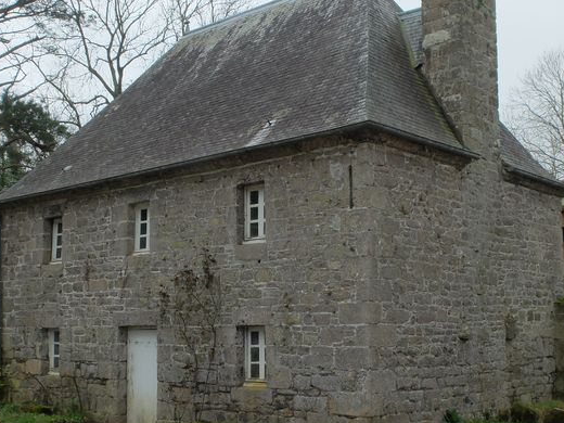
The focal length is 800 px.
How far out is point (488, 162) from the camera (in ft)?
41.3

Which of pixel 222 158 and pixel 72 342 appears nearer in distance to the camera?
pixel 222 158

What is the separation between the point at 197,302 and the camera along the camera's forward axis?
12.1 meters

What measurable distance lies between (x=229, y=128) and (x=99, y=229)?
3.34 m

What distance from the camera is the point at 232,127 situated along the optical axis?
1236 cm

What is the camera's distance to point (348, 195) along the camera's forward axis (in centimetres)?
1040

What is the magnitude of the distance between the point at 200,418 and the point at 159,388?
1.01 meters

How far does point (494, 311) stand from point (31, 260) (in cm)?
877

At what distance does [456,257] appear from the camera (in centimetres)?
1162

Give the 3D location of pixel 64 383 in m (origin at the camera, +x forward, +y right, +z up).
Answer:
(14.46, -3.95, -3.12)

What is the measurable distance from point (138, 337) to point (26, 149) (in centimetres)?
1118

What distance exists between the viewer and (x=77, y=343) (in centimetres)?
1427

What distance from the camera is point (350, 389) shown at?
9.96 m

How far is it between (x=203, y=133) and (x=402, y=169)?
3.56m

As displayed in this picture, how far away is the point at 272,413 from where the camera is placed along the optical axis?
426 inches

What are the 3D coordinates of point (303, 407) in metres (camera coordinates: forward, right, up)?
(10.48, 0.28, -2.59)

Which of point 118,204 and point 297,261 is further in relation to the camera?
point 118,204

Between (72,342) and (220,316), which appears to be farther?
(72,342)

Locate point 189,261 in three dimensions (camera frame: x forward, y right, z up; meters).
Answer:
(12.34, -1.43, -0.78)

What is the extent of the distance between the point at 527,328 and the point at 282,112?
5577mm

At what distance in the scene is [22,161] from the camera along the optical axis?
72.4 feet
